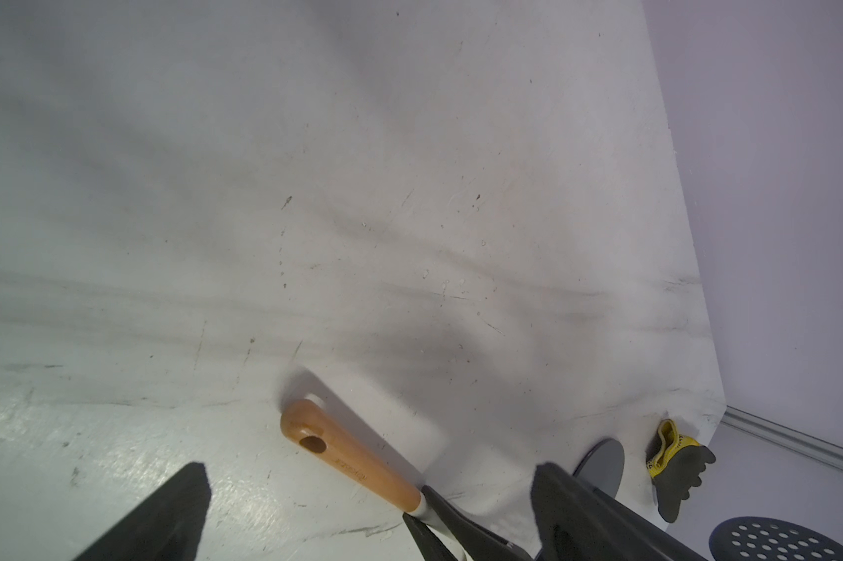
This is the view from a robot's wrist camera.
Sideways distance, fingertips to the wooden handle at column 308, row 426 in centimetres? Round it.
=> left 4 cm
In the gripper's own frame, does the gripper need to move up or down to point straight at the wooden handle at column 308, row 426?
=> down
